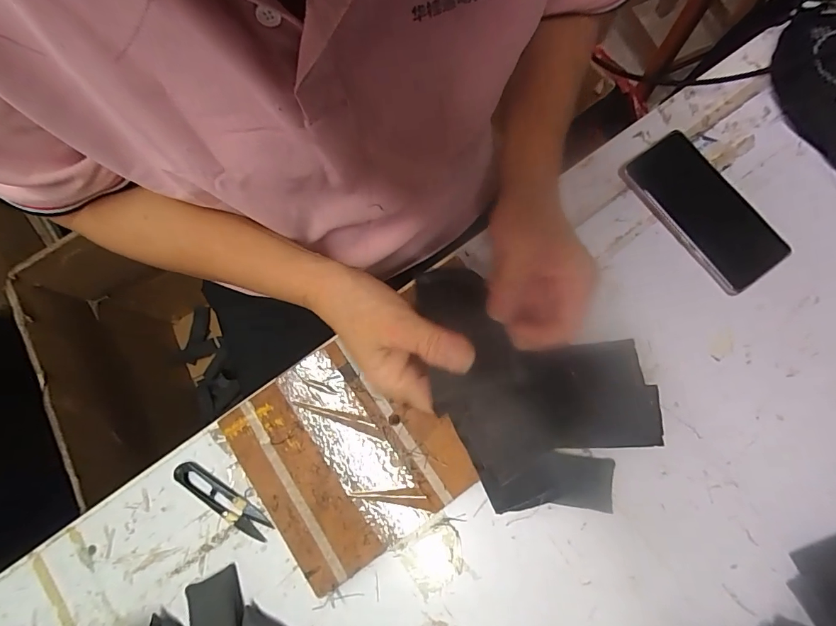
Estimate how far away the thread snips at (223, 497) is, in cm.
38.0
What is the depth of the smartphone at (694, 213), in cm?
40.6
